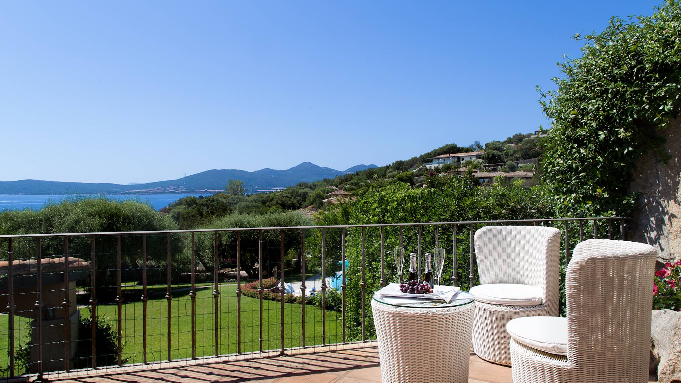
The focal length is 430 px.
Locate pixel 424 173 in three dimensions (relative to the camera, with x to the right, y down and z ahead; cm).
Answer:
(671, -145, 3406)

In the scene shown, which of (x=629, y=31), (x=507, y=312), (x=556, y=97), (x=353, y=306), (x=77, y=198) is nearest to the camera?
(x=507, y=312)

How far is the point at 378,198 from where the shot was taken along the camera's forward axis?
6.64 m

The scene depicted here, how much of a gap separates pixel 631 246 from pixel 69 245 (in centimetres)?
1792

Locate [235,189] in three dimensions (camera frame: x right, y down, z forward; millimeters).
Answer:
(-10386, -201, 42293)

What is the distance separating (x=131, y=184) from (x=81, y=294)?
2322 centimetres

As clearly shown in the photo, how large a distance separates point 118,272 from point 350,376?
1.67 metres

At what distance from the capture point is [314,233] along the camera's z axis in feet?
43.3

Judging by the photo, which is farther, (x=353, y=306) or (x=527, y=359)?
(x=353, y=306)

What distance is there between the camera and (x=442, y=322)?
223cm

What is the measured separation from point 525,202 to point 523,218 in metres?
0.19

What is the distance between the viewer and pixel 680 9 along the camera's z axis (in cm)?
329

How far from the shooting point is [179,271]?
1930 cm

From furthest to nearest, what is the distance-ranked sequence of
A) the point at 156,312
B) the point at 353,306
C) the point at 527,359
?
the point at 156,312
the point at 353,306
the point at 527,359

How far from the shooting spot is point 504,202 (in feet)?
16.9

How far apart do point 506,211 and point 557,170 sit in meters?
1.02

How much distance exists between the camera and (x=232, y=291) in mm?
14527

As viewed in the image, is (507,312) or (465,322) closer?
(465,322)

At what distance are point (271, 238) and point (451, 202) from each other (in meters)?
13.3

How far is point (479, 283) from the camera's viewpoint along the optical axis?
518 centimetres

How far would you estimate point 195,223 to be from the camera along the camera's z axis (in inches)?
1090

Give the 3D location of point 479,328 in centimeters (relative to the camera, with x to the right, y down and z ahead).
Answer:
(99, 98, 303)

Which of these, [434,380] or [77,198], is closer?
[434,380]
